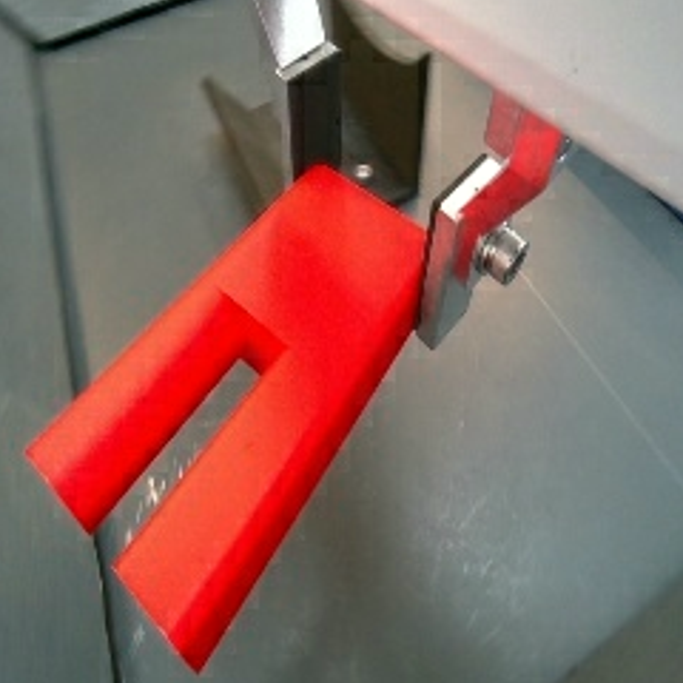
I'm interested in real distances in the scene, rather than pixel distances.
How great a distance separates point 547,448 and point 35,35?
0.49 meters

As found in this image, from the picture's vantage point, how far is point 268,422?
10.6 centimetres

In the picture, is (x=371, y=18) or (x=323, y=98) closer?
(x=323, y=98)

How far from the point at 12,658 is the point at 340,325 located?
149 mm

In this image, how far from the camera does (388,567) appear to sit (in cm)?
19.6

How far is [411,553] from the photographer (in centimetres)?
19.8

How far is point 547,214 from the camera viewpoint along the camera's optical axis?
0.938 ft

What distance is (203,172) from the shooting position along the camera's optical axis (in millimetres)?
320

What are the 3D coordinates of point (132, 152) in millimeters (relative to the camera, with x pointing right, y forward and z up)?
(-158, 334, 107)

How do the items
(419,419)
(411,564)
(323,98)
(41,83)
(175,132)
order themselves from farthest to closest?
1. (41,83)
2. (175,132)
3. (419,419)
4. (411,564)
5. (323,98)

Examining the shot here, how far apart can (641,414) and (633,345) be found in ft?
0.11

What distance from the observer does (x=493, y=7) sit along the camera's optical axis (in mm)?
65

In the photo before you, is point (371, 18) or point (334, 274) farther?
point (371, 18)

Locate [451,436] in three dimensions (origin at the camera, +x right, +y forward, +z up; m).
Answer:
(0.055, 0.222, -0.036)

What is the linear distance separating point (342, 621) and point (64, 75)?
1.350 feet

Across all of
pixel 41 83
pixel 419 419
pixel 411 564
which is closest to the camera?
pixel 411 564

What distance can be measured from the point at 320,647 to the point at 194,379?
11.4 cm

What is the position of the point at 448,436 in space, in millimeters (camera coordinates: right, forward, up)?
(53, 222, -36)

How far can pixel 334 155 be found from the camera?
0.16 meters

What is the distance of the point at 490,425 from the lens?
223 mm

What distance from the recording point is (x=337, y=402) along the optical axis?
0.362 feet

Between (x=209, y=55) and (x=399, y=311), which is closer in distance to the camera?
(x=399, y=311)
